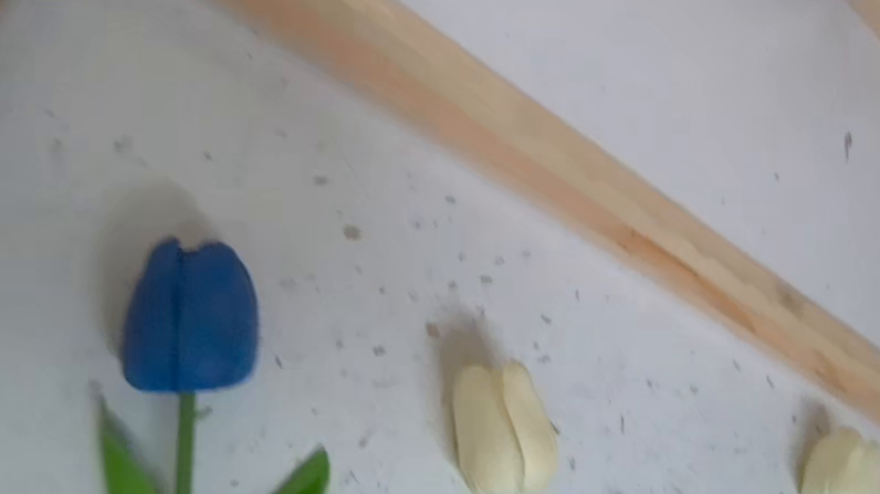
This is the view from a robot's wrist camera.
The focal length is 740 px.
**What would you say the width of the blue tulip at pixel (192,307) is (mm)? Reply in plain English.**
The real width of the blue tulip at pixel (192,307) is roughly 34 millimetres.

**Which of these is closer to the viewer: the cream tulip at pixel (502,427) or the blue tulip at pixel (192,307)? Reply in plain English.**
Weighing the cream tulip at pixel (502,427) against the blue tulip at pixel (192,307) for camera distance, the nearer is the blue tulip.

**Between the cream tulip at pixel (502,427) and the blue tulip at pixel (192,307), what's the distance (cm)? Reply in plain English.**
The cream tulip at pixel (502,427) and the blue tulip at pixel (192,307) are 10.8 centimetres apart.

